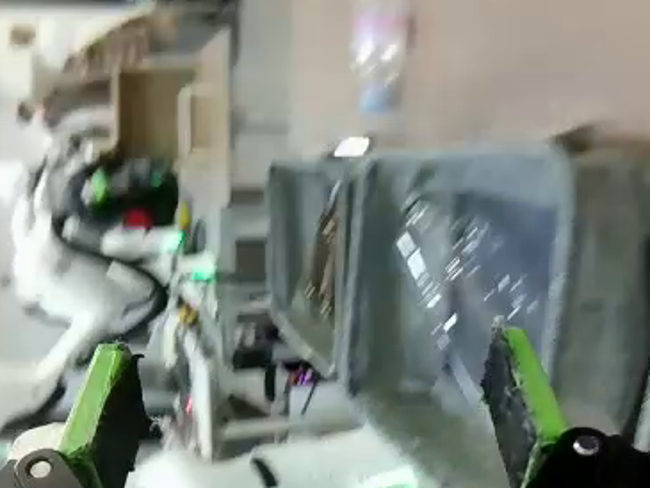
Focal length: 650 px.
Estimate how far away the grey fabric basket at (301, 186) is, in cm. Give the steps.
True size ≈ 23.1 cm
Edge pixels: (294, 347), (313, 163)
Apparent size = √((313 − 294)² + (347 − 163)²) = 185 px
Depth = focal length × true size ÷ apparent size = 650 × 23.1 ÷ 185 = 81.2 cm
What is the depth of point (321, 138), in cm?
90.5
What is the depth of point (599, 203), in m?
0.307
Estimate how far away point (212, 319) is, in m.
2.291
